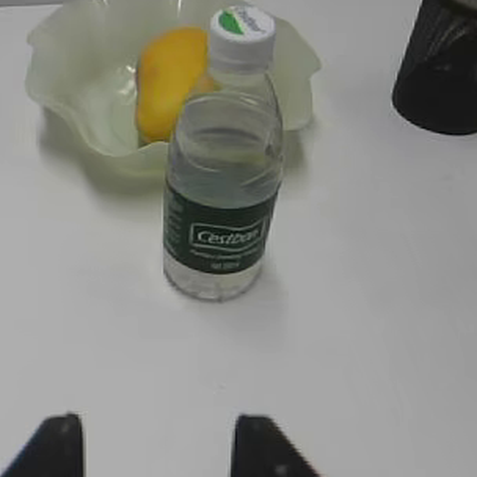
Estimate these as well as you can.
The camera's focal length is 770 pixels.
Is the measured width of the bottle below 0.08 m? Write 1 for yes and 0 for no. 1
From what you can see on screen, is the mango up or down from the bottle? up
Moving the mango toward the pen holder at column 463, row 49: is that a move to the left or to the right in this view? right
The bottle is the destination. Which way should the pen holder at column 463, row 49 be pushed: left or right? left
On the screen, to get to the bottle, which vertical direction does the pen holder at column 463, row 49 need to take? down
